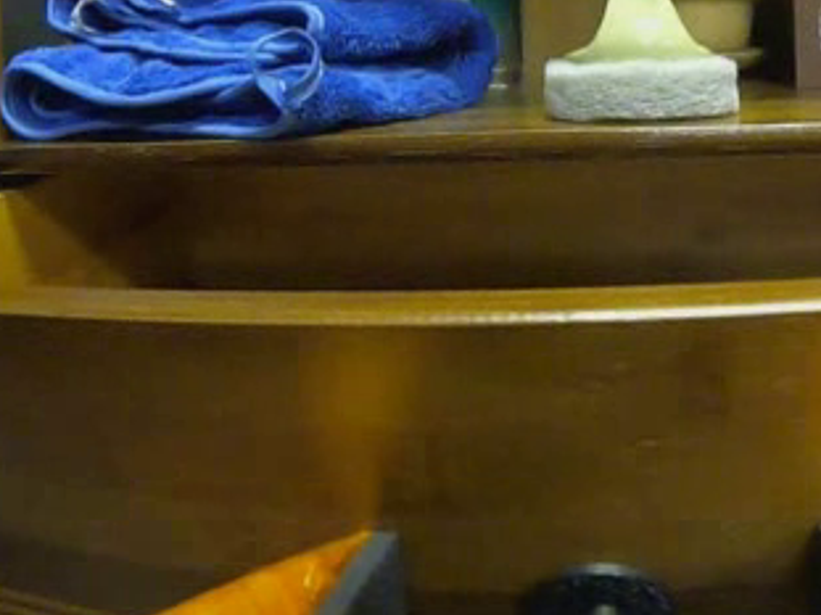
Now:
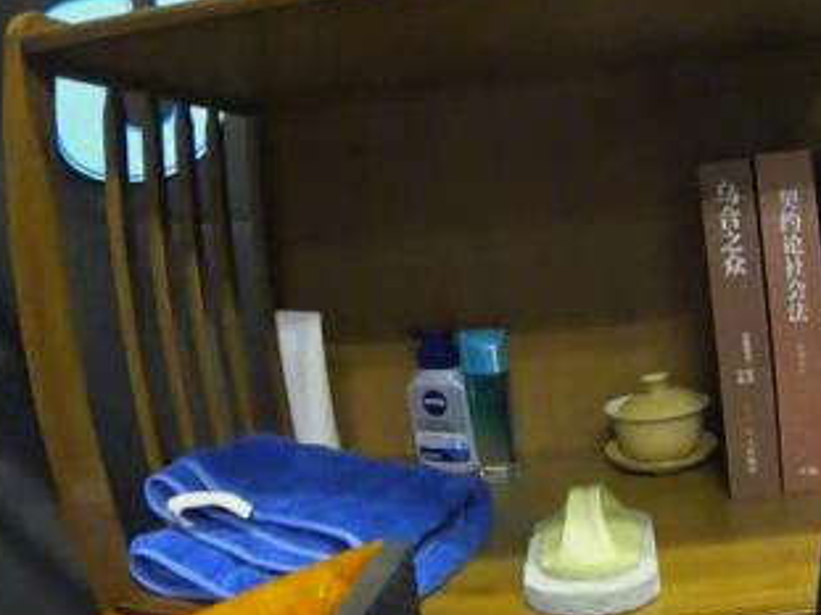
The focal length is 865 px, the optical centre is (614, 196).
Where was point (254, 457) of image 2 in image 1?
out of view
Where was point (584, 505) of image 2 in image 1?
out of view
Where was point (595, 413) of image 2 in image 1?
hidden
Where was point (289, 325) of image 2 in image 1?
out of view
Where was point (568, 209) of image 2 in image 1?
out of view
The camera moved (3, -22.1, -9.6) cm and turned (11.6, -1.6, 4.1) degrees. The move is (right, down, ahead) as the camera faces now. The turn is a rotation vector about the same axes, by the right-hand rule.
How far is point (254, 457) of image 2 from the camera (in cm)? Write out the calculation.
In image 1: out of view, so can't triangulate
Depth by eye ≈ 50.8 cm
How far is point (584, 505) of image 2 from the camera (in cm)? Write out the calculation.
In image 1: out of view, so can't triangulate
Depth by eye ≈ 44.8 cm
